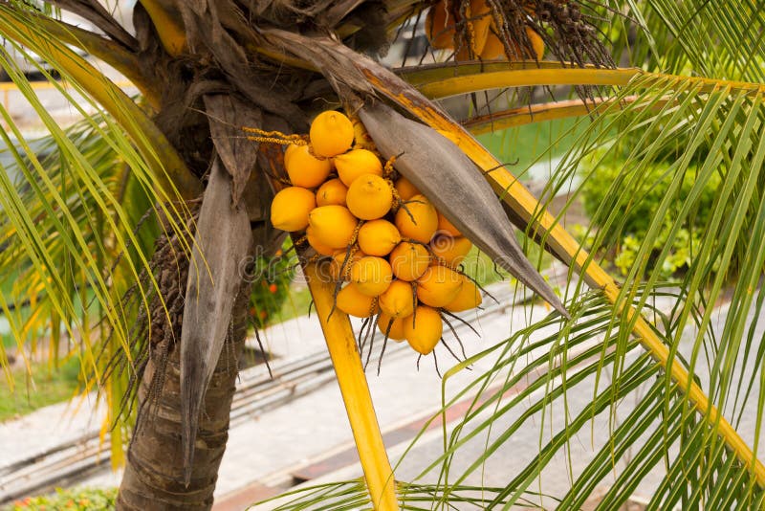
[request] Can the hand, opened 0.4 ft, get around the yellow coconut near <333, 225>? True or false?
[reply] false
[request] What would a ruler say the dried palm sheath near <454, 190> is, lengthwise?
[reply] 3.1 ft
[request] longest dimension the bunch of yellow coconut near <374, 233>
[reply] 2.6 ft
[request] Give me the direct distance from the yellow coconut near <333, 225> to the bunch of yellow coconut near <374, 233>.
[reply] 0.5 ft
